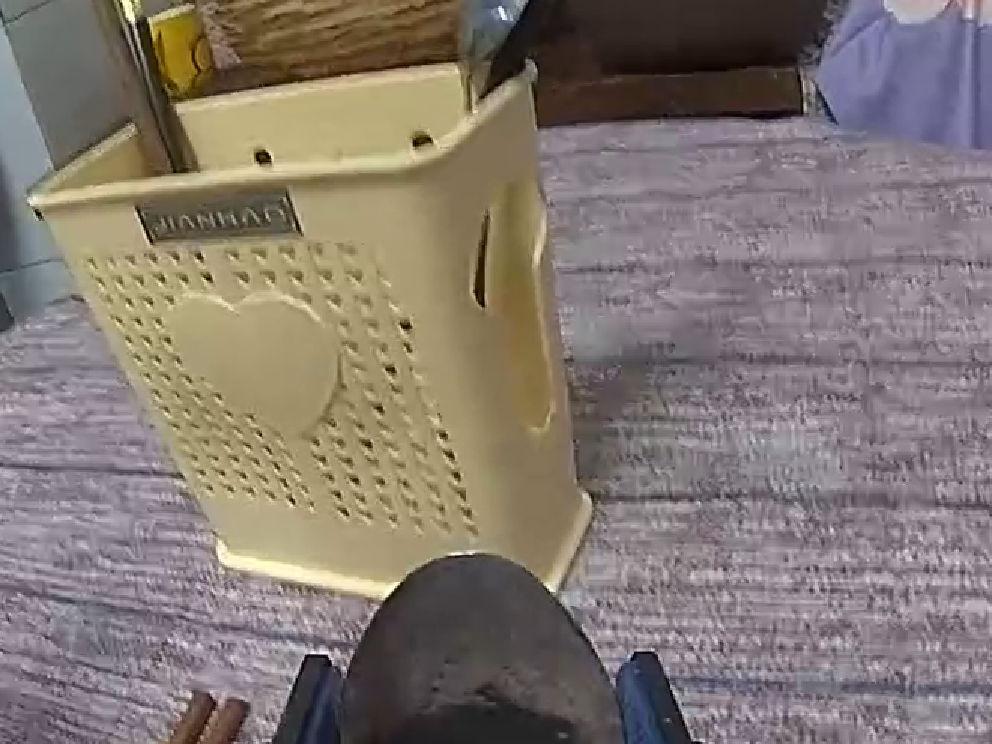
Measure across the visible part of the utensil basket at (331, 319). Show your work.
Real span ≈ 17.0 cm
Opposite edges: (272, 88), (345, 591)
Span in pixels = sqrt((345 - 272)^2 + (591 - 88)^2) = 508 px
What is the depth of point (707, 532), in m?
0.301
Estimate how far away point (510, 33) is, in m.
0.217
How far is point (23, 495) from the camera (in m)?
0.409
